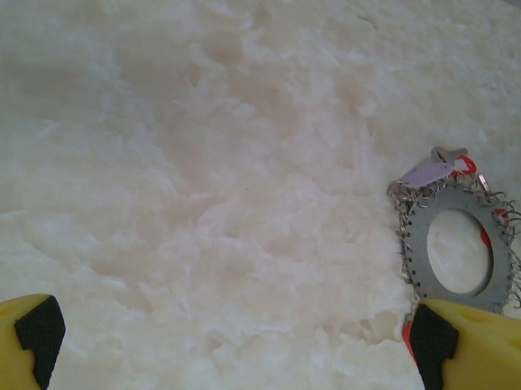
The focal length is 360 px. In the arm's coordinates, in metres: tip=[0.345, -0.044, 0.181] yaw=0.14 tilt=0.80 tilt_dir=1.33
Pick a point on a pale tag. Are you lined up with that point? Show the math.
Pale tag: pixel (423, 174)
Going straight down, the gripper lands at: (147, 296)
Gap right in the picture ~ 0.254 m
Gap up in the picture ~ 0.115 m
Picture right, in the arm's axes = (cos(yaw), sin(yaw)) = (cos(0.14), sin(0.14)) = (0.990, 0.140)
Picture up, in the arm's axes = (-sin(yaw), cos(yaw)) = (-0.140, 0.990)
Move = gap right * picture right + gap up * picture up = 0.254 * (0.990, 0.140) + 0.115 * (-0.140, 0.990) = (0.235, 0.149) m
New position = tip + move = (0.345, -0.044) + (0.235, 0.149) = (0.580, 0.105) m
Length of the move = sqrt(0.235**2 + 0.149**2) = 0.278 m
Lined up (within 0.02 m)? 0.278 >= 0.02, so no
